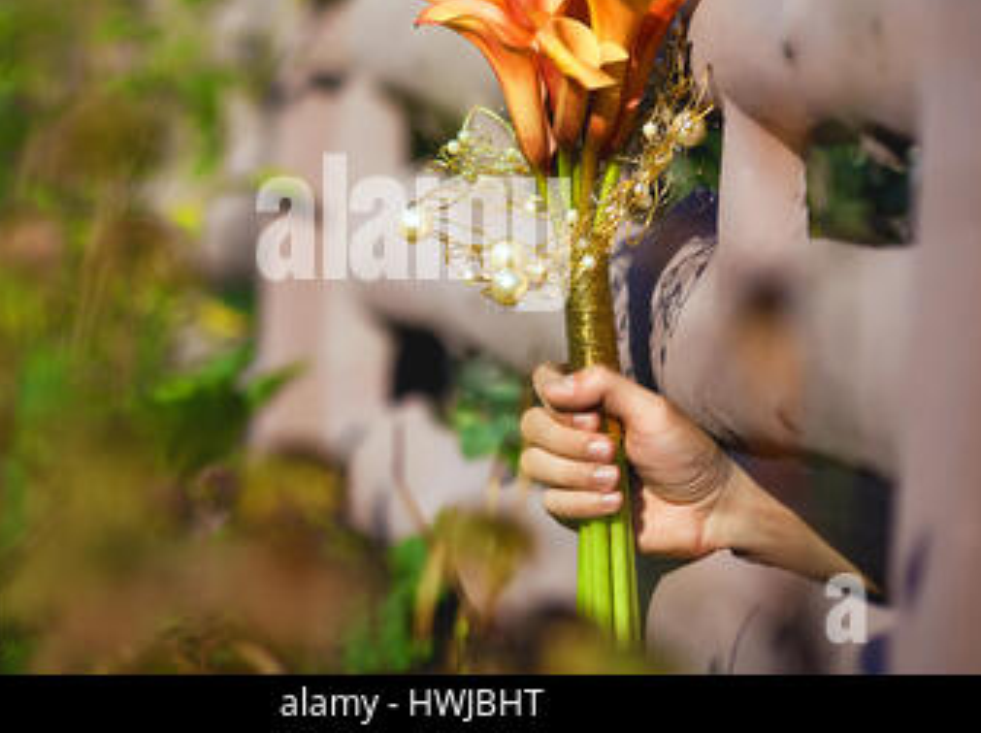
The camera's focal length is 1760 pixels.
### Find the real distance, not the image one, between the bouquet seen at (x=569, y=138) and the stem bundle seen at (x=612, y=530). Report lengths in millimeters.
183

### How far does the bouquet lie from the point of view of this shot? Report lengths in millimeters.
804

